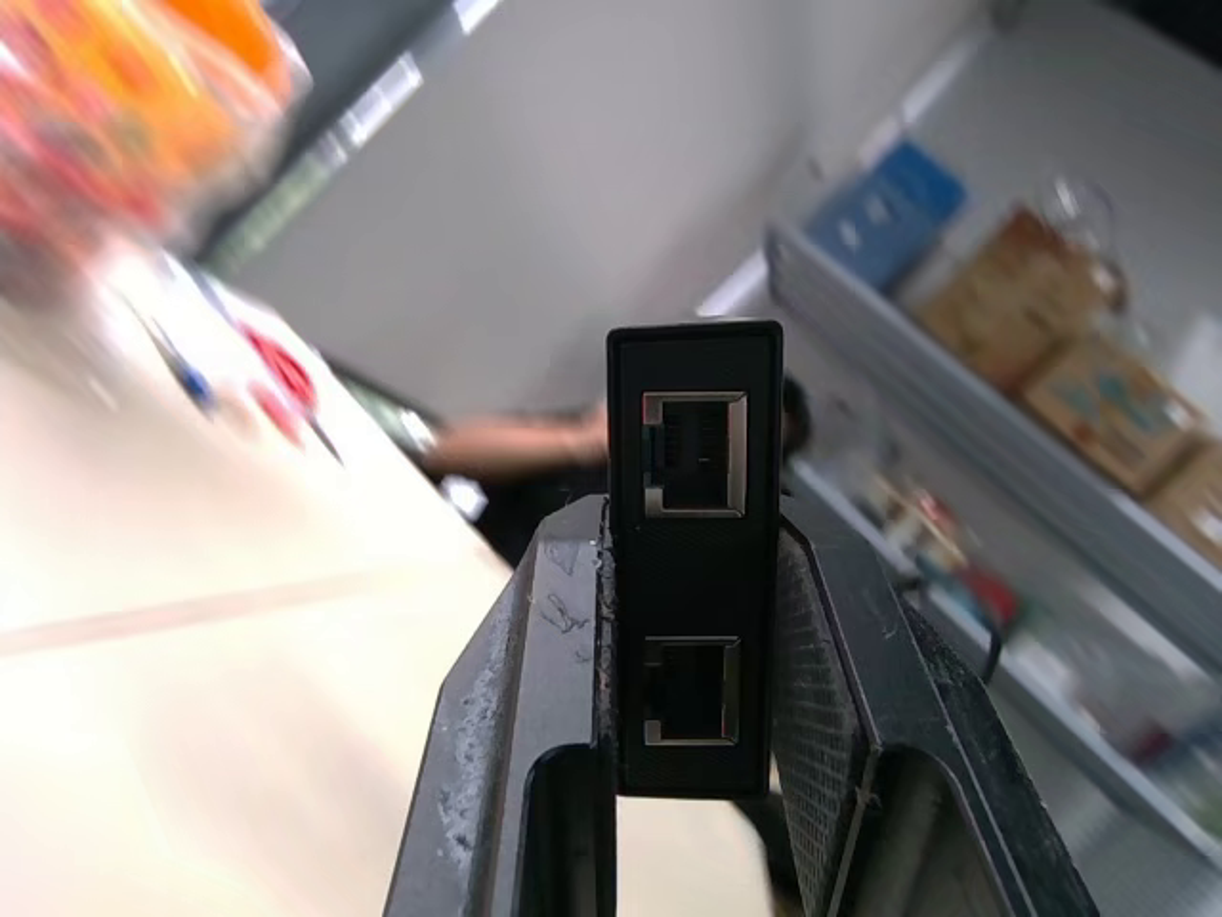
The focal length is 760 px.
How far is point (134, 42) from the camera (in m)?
0.296
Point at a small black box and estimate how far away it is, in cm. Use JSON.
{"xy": [692, 556], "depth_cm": 8.8}
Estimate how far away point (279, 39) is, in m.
0.387
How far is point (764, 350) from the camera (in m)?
0.087
